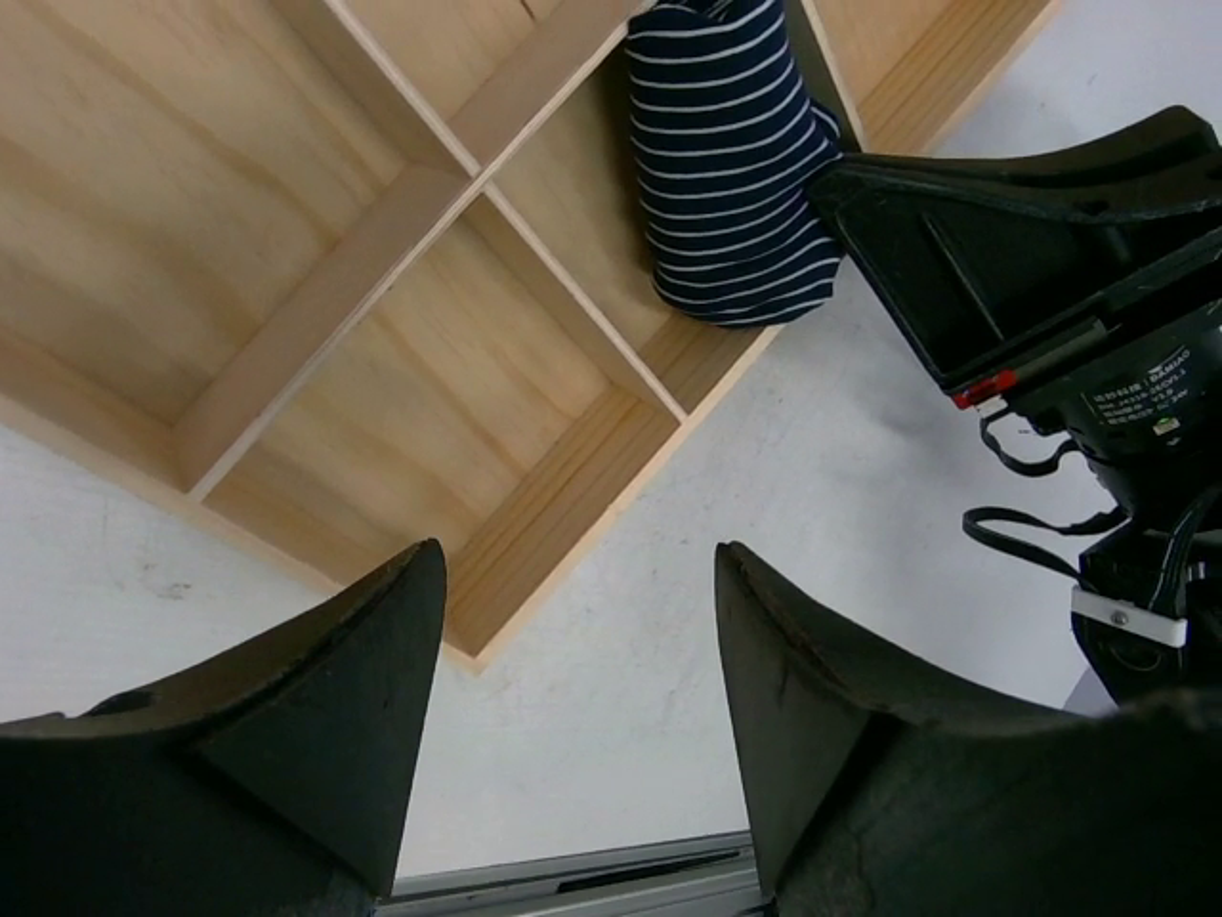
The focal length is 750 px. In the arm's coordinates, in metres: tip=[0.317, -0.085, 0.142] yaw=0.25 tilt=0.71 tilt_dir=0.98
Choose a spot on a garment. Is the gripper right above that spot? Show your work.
Garment: pixel (732, 138)
Going straight down, the gripper lands at: (391, 380)
Error right in the image: about 0.092 m
Error up in the image: about 0.074 m
Image right, in the arm's axes = (cos(yaw), sin(yaw)) = (cos(0.25), sin(0.25)) = (0.969, 0.247)
Image up, in the arm's axes = (-sin(yaw), cos(yaw)) = (-0.247, 0.969)
Move = error right * image right + error up * image up = 0.092 * (0.969, 0.247) + 0.074 * (-0.247, 0.969) = (0.071, 0.094) m
Goal = tip + move = (0.317, -0.085) + (0.071, 0.094) = (0.388, 0.009) m
Length of the move = sqrt(0.071^2 + 0.094^2) = 0.118 m
Lined up (within 0.02 m)? 0.118 >= 0.02, so no
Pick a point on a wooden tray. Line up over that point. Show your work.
Wooden tray: pixel (329, 300)
Going straight down, the gripper lands at: (391, 380)
Error right in the image: about -0.022 m
Error up in the image: about 0.035 m
Image right, in the arm's axes = (cos(yaw), sin(yaw)) = (cos(0.25), sin(0.25)) = (0.969, 0.247)
Image up, in the arm's axes = (-sin(yaw), cos(yaw)) = (-0.247, 0.969)
Move = error right * image right + error up * image up = -0.022 * (0.969, 0.247) + 0.035 * (-0.247, 0.969) = (-0.030, 0.028) m
Goal = tip + move = (0.317, -0.085) + (-0.030, 0.028) = (0.287, -0.057) m
Length of the move = sqrt((-0.030)^2 + 0.028^2) = 0.041 m
Lined up before moving (within 0.02 m)? 0.041 >= 0.02, so no
